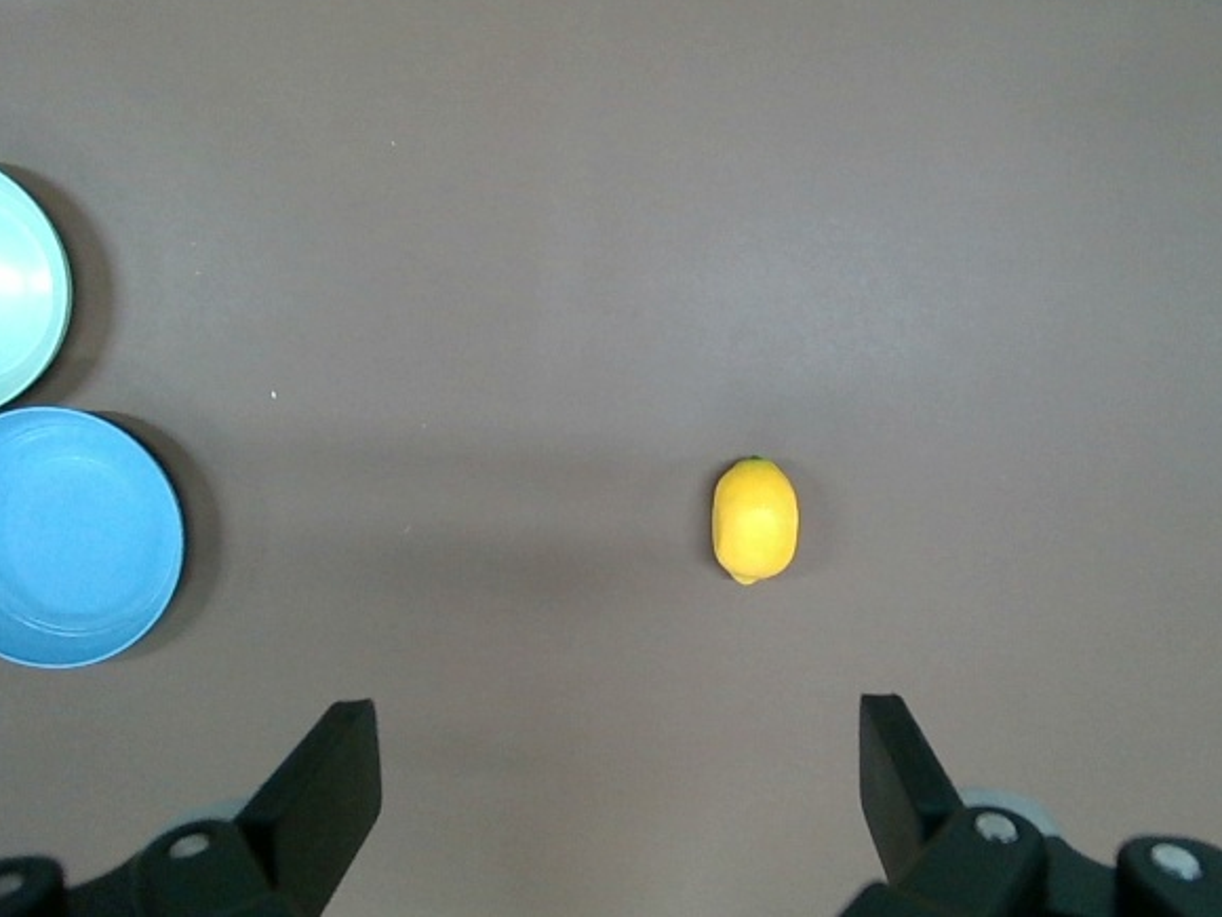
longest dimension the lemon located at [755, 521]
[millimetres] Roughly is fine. 86 millimeters.
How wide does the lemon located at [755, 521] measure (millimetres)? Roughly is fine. 59 millimeters.
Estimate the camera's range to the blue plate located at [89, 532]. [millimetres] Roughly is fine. 625 millimeters.
